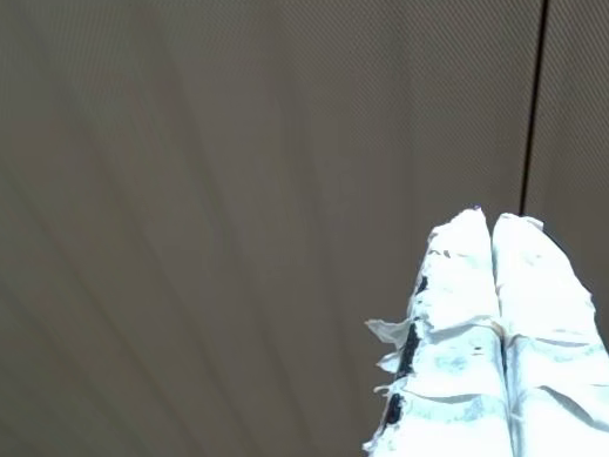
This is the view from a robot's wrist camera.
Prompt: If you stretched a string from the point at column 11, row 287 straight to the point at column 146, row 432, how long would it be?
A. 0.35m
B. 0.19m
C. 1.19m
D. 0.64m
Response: B

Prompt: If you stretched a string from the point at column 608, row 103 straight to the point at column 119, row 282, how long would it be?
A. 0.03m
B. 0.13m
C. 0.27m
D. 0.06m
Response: C

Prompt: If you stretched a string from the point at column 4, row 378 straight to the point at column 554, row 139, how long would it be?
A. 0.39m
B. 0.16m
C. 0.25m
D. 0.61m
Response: A

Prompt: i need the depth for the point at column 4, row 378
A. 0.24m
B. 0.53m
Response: B

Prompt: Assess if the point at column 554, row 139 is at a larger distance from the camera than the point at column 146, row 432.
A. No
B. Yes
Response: A

